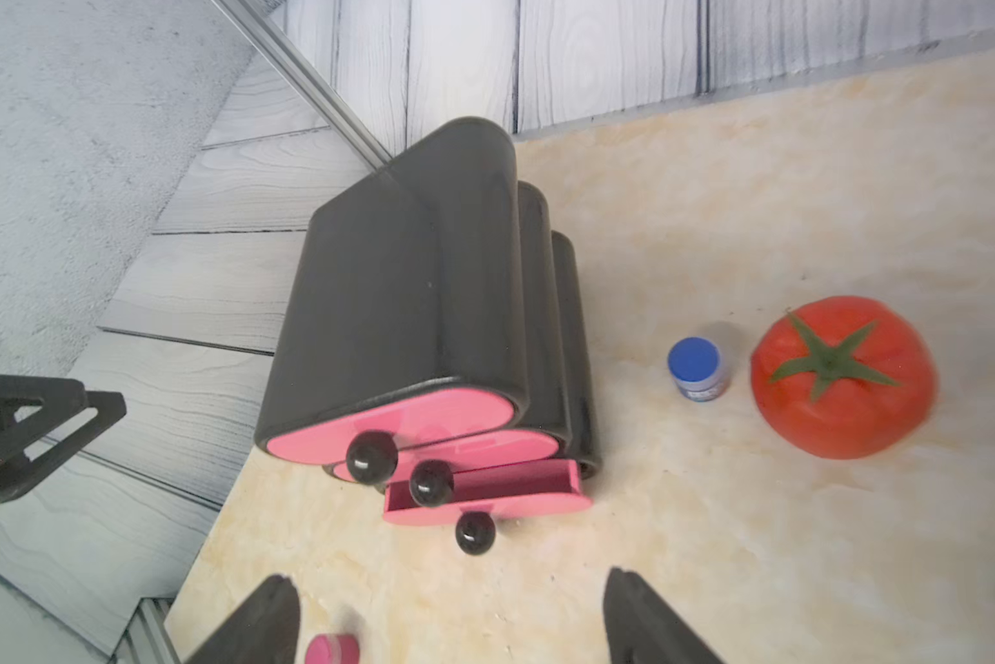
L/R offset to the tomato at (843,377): Right by 19.0 centimetres
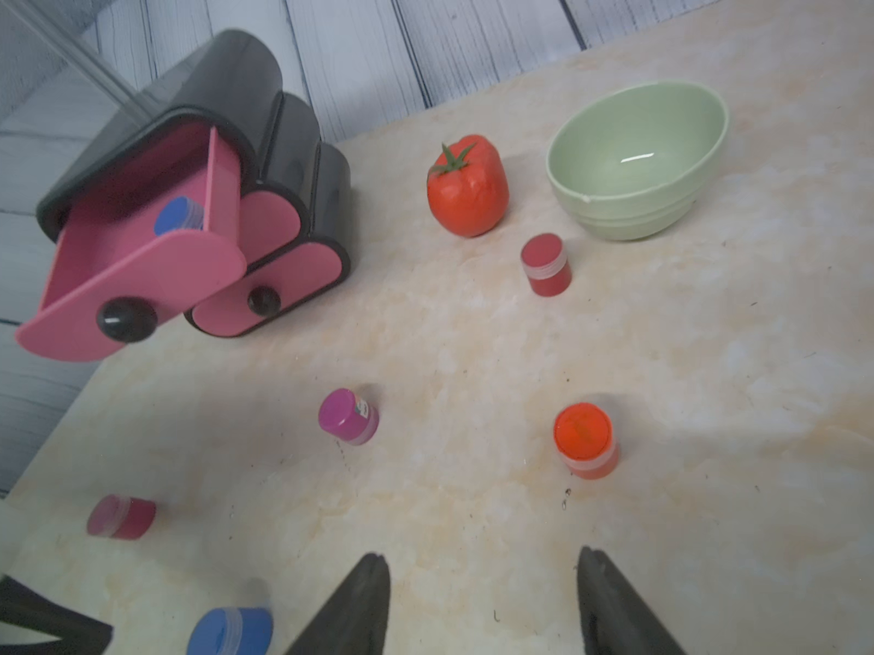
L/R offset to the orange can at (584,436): Right by 5.0 centimetres
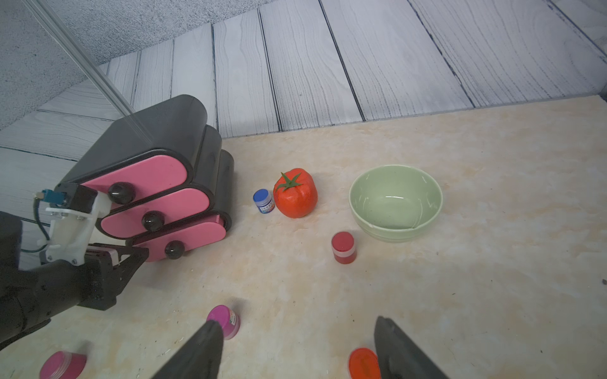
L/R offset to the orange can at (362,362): Right by 6.0 centimetres
